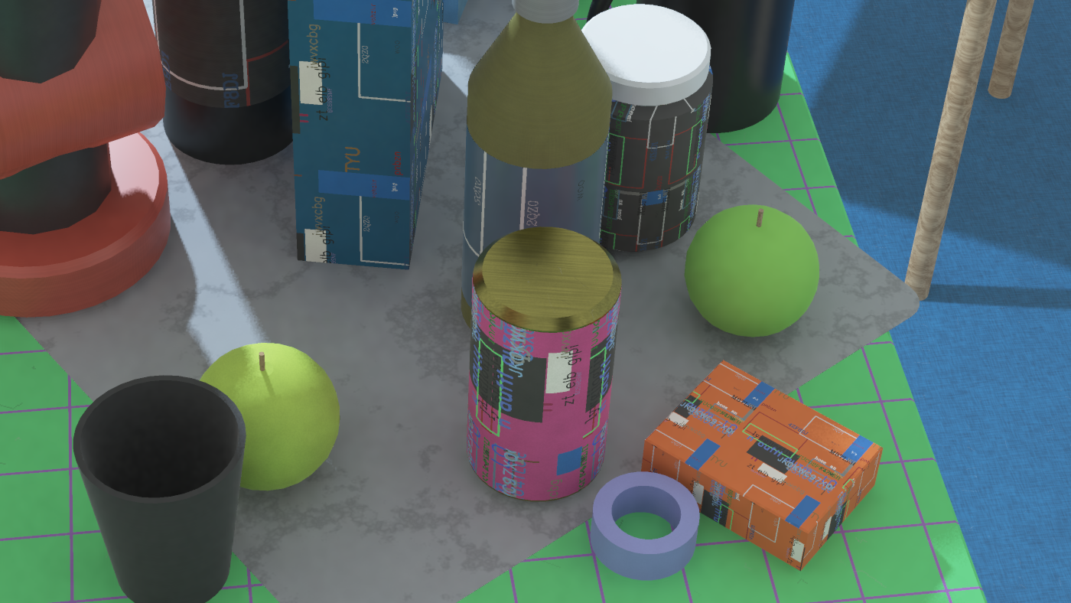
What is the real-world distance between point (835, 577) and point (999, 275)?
1.548 m

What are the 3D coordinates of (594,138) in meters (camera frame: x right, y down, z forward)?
(0.027, -0.076, 1.064)

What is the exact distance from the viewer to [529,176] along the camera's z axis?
41.91 inches

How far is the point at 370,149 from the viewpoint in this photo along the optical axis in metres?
1.129

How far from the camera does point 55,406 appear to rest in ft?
3.638

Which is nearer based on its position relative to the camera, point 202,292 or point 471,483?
point 471,483

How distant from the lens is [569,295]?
1.005m

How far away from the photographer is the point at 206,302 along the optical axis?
1163 mm

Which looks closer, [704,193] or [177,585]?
[177,585]

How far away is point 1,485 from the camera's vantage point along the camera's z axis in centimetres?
107.2

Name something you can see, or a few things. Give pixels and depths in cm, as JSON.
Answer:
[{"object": "cup", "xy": [164, 460], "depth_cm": 103.2}]

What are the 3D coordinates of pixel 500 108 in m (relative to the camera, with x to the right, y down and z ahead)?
(-0.016, -0.088, 1.048)

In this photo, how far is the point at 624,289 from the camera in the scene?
118.3 centimetres

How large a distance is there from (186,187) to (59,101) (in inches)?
6.00

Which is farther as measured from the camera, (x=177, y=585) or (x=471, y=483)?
(x=471, y=483)

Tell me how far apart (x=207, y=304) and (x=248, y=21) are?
146mm

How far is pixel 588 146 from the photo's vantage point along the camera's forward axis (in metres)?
1.064

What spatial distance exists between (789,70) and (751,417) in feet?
0.985
